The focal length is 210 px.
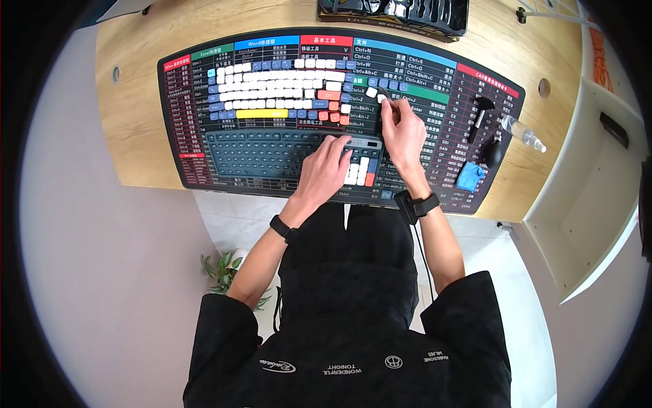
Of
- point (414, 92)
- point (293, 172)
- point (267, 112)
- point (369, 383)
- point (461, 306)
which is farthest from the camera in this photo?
point (293, 172)

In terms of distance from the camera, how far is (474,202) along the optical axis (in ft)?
1.65

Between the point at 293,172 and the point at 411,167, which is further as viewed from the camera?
the point at 293,172

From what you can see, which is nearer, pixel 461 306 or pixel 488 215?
pixel 461 306

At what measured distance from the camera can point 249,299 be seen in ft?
1.16

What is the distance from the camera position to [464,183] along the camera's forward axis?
453mm

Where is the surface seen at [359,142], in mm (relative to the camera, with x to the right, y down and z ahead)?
(41, -133, 391)

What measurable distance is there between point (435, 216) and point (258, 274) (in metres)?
0.35

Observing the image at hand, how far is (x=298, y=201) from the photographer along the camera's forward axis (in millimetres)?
388

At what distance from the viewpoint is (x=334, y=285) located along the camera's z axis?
43.3cm

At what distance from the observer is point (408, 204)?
39.8cm

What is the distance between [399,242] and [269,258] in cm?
32.8

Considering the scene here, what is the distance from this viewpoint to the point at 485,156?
1.325ft

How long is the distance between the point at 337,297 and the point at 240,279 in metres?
0.20

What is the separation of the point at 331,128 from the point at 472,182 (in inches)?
14.56

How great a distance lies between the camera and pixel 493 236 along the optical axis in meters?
1.50

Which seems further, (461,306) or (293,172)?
(293,172)

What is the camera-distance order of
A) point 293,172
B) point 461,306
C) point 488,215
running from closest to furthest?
point 461,306, point 293,172, point 488,215

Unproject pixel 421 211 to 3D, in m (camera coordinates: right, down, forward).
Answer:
(0.148, 0.002, 0.352)

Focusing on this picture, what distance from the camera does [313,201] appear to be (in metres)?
0.39

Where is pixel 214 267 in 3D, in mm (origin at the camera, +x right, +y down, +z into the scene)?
(-1446, 671, 2045)

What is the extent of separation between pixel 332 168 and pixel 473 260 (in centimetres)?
195.6

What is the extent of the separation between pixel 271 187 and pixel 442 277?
1.459 feet
